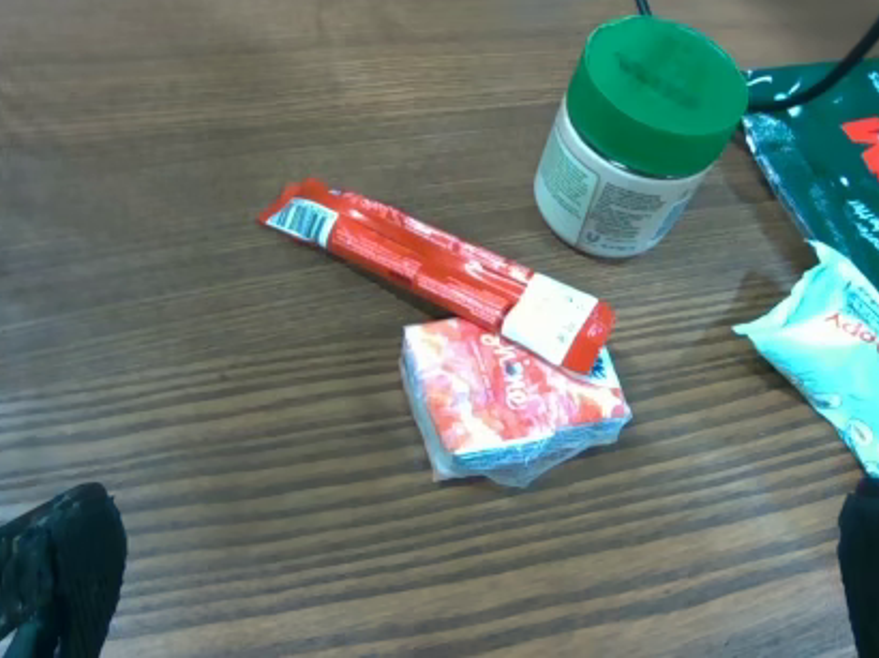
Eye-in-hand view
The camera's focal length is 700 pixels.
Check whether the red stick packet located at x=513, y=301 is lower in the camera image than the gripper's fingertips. no
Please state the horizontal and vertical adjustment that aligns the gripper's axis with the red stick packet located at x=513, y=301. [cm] 1 cm to the right / 5 cm down
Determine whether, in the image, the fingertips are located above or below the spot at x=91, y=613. above
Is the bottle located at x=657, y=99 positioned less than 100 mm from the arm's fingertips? no
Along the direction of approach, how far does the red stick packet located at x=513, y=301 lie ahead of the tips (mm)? roughly 152 mm
